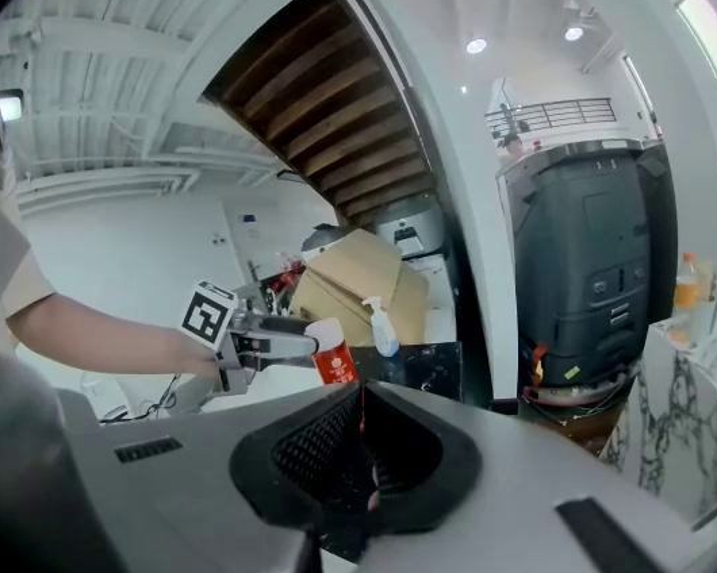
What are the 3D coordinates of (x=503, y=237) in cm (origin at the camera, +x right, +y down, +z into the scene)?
(45.8, -15.3, 54.7)

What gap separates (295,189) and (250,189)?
900 millimetres

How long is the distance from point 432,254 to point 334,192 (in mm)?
1609

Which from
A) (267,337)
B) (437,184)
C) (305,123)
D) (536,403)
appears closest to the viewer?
(267,337)

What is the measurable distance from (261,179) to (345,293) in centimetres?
305.6

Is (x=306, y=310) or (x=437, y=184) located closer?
(x=306, y=310)

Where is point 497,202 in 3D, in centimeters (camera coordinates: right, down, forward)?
(42.8, -25.9, 52.4)

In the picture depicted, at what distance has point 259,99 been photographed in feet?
4.012

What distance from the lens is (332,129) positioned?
1.511m

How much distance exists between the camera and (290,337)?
0.875 ft

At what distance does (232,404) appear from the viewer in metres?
0.541

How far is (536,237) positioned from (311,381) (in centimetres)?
93.6

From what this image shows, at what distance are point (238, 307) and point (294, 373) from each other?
0.454 meters

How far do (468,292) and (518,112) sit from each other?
538.6cm

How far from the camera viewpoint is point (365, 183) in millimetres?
2217

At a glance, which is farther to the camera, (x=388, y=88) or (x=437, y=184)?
(x=437, y=184)

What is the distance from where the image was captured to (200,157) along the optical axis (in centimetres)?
165.0

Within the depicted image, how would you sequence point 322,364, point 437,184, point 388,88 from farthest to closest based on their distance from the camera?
point 437,184 → point 388,88 → point 322,364

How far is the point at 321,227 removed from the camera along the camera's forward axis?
1.726 metres

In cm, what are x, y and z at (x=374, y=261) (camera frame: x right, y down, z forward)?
(5.7, -9.2, 74.5)

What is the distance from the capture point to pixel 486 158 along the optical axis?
19.44 inches

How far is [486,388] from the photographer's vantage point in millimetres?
892
